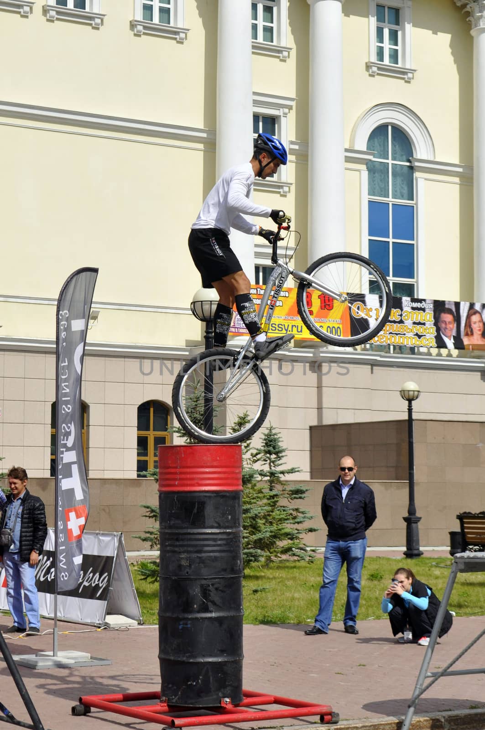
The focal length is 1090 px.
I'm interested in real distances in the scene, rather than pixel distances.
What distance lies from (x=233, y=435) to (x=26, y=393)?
24.5 m

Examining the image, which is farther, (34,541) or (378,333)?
(34,541)

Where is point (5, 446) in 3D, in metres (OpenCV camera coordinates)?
(-7.19, 2.47, 33.22)

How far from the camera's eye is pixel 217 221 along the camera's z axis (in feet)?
30.3

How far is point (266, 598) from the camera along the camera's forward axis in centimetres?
1852

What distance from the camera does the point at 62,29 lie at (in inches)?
1403

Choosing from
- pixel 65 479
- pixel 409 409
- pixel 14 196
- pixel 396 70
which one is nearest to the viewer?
pixel 65 479

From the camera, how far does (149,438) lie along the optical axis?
118 feet

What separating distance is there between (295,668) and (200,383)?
415 cm

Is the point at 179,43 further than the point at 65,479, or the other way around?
the point at 179,43

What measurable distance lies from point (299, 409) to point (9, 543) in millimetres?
26575

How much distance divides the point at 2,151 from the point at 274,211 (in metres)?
27.3

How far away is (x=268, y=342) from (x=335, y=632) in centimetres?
684

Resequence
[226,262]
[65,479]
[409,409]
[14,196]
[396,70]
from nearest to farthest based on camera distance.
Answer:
[226,262], [65,479], [409,409], [14,196], [396,70]

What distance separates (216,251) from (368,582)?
42.4 ft

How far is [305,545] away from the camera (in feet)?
78.5

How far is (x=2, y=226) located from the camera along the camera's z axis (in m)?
34.3

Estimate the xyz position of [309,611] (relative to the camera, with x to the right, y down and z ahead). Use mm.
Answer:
(1052, 3860, 17156)

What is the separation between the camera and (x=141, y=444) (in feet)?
117

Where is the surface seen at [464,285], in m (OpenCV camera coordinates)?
(8.52, -3.05, 41.97)

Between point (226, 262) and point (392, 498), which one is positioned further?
point (392, 498)

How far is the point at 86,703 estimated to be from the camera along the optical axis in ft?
31.2

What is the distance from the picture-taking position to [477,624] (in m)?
15.7
